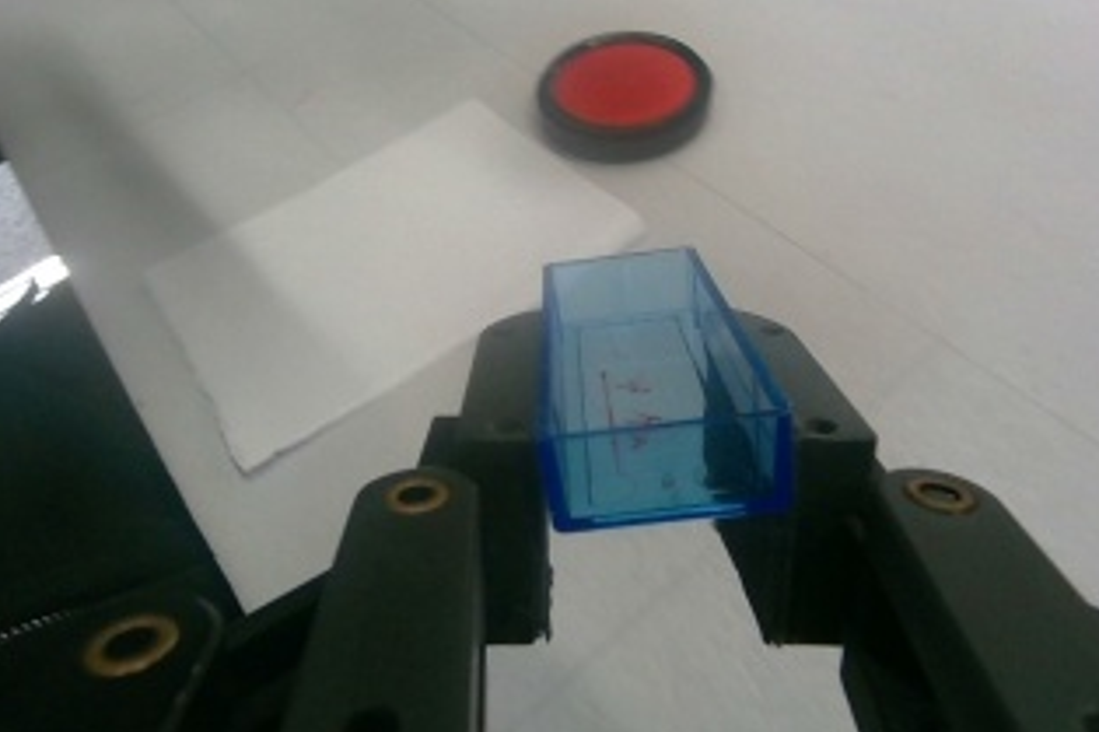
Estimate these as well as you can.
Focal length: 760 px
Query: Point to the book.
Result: There isn't a book in this view.
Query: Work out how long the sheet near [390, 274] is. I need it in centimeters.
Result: 14.7 cm
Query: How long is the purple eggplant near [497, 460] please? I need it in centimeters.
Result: I can't find the purple eggplant in this picture.
